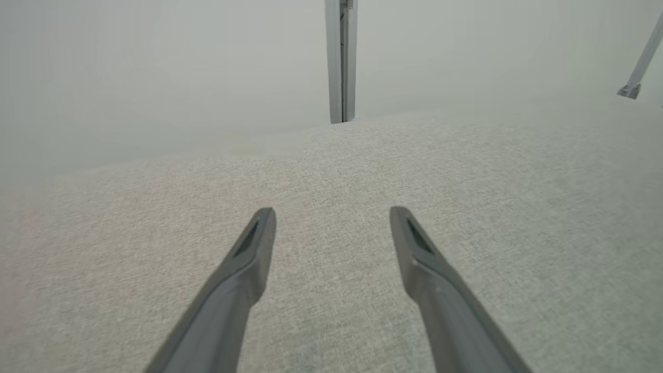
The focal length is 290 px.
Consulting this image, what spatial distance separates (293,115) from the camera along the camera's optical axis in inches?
25.18

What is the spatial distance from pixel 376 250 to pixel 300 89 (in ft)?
1.665

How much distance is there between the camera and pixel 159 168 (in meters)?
0.294

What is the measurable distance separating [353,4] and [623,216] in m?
0.555

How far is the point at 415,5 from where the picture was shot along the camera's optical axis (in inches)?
23.16

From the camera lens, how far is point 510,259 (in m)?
0.170

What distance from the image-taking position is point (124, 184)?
0.271 metres

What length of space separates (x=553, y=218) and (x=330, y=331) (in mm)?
178

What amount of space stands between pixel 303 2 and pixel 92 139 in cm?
46.4

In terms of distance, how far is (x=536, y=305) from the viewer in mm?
146

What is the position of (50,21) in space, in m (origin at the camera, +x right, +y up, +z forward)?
(-0.428, 0.252, 0.427)

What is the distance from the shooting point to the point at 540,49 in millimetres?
715

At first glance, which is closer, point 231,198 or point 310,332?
point 310,332

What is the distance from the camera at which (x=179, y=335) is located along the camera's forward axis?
0.198 feet

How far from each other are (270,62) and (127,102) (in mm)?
268

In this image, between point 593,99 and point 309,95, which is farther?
point 309,95

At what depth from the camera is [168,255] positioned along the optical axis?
185 millimetres

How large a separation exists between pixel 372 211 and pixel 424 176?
0.217 feet

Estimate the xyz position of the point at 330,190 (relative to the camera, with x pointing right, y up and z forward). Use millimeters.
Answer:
(-1, -3, 235)

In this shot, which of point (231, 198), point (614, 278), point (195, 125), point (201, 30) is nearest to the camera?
point (614, 278)

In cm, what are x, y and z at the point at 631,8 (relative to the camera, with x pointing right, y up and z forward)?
(81.4, 48.7, 71.1)

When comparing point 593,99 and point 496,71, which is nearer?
point 593,99

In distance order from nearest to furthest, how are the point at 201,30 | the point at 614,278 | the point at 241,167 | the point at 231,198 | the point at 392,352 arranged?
the point at 392,352, the point at 614,278, the point at 231,198, the point at 241,167, the point at 201,30
